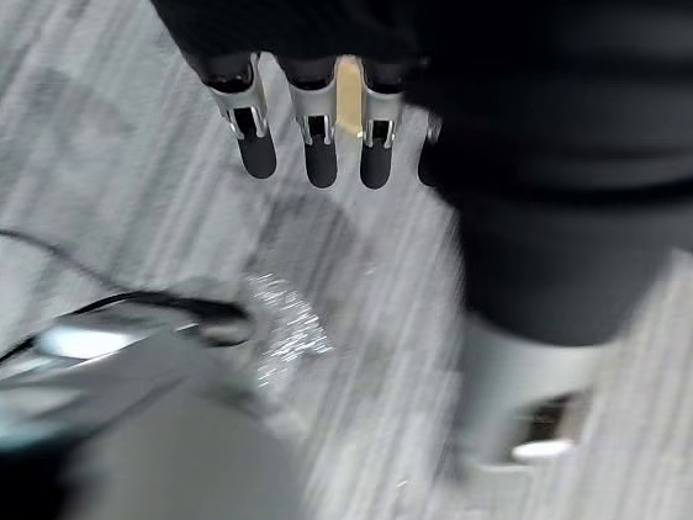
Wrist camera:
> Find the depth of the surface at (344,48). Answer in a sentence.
The distance between the lens and the surface at (344,48) is 0.072 metres.
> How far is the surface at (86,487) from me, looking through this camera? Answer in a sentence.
From the lens, the surface at (86,487) is about 0.187 metres away.
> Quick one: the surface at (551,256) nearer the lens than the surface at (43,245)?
yep
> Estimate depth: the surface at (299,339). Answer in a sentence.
The z-distance from the camera to the surface at (299,339) is 0.659 metres.
